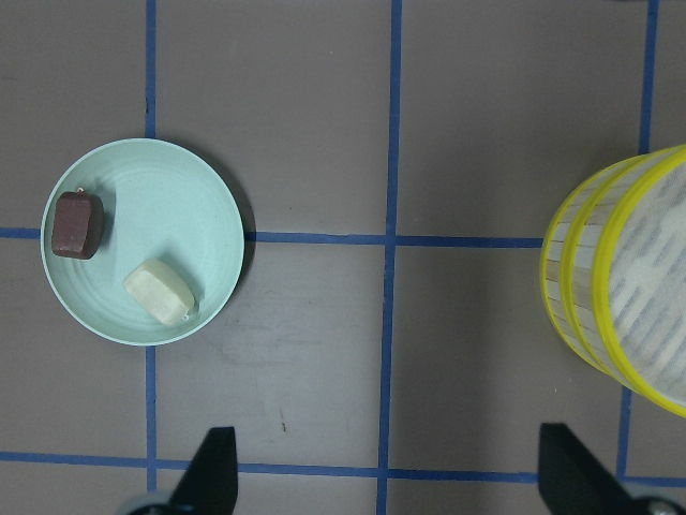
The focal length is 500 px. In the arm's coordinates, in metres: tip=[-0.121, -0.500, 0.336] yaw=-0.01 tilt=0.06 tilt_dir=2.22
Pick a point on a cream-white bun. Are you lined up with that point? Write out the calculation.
Cream-white bun: pixel (162, 293)
Spot straight below the gripper: (371, 297)
Gap right in the picture ≈ -0.194 m
Gap up in the picture ≈ 0.012 m
Picture right, in the arm's axes = (cos(yaw), sin(yaw)) = (cos(-0.01), sin(-0.01)) = (1.000, -0.010)
Picture up, in the arm's axes = (-sin(yaw), cos(yaw)) = (0.010, 1.000)
Move = gap right × picture right + gap up × picture up = -0.194 × (1.000, -0.010) + 0.012 × (0.010, 1.000) = (-0.194, 0.014) m
New position = tip + move = (-0.121, -0.500) + (-0.194, 0.014) = (-0.315, -0.486) m
Length of the move = √((-0.194)² + 0.014²) = 0.195 m
Lined up (within 0.02 m)? 0.195 ≥ 0.02, so no
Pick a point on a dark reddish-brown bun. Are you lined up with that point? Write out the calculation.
Dark reddish-brown bun: pixel (75, 224)
Spot straight below the gripper: (371, 297)
Gap right in the picture ≈ -0.274 m
Gap up in the picture ≈ 0.076 m
Picture right, in the arm's axes = (cos(yaw), sin(yaw)) = (cos(-0.01), sin(-0.01)) = (1.000, -0.010)
Picture up, in the arm's axes = (-sin(yaw), cos(yaw)) = (0.010, 1.000)
Move = gap right × picture right + gap up × picture up = -0.274 × (1.000, -0.010) + 0.076 × (0.010, 1.000) = (-0.273, 0.079) m
New position = tip + move = (-0.121, -0.500) + (-0.273, 0.079) = (-0.394, -0.421) m
Length of the move = √((-0.273)² + 0.079²) = 0.284 m
Lined up (within 0.02 m)? 0.284 ≥ 0.02, so no
